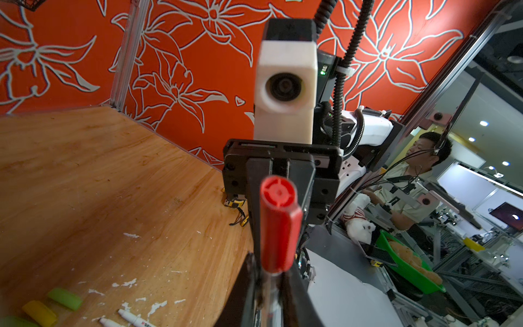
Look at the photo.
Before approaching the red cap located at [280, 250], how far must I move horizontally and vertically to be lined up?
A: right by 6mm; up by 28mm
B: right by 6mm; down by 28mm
A

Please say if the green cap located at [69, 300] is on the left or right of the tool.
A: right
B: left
B

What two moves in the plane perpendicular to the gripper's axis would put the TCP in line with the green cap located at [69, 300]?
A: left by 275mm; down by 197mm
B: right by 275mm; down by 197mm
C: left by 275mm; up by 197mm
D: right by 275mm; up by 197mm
A

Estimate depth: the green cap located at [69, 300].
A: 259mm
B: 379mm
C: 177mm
A

